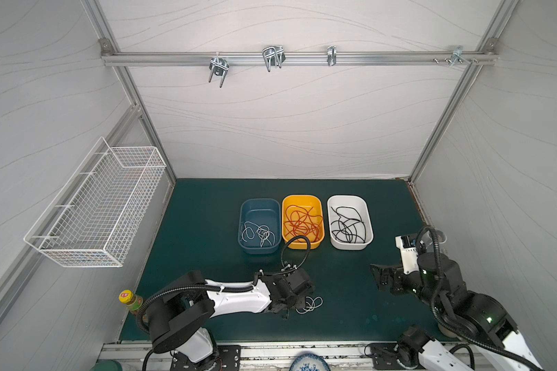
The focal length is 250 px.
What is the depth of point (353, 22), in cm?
76.5
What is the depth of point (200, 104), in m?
0.96
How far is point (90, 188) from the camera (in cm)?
68.9
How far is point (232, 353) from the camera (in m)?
0.75
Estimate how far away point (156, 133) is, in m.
1.05
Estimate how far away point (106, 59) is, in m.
0.79
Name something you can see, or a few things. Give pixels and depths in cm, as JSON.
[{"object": "white wire basket", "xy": [93, 221], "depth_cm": 68.6}, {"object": "white plastic bin", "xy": [351, 228], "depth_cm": 104.8}, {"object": "blue plastic bin", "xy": [260, 220], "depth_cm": 108.2}, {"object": "metal crossbar rail", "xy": [107, 59], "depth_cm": 78.6}]
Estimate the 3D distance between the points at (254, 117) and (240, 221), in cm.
42.1
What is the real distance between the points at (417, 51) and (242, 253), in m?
0.93
